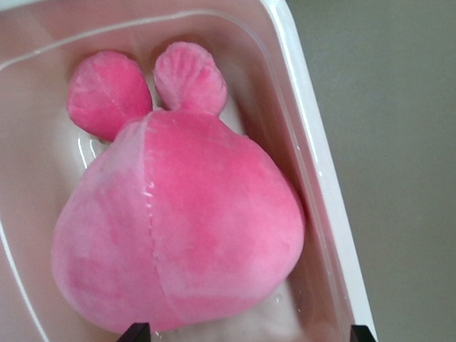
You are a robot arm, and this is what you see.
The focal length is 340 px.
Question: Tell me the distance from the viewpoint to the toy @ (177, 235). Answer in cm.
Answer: Approx. 19.1 centimeters.

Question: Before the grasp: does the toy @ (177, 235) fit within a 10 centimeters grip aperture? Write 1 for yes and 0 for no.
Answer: 0

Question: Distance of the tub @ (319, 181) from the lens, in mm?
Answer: Approx. 201 millimeters.

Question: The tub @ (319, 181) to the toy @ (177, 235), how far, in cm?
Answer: Approx. 8.7 centimeters.

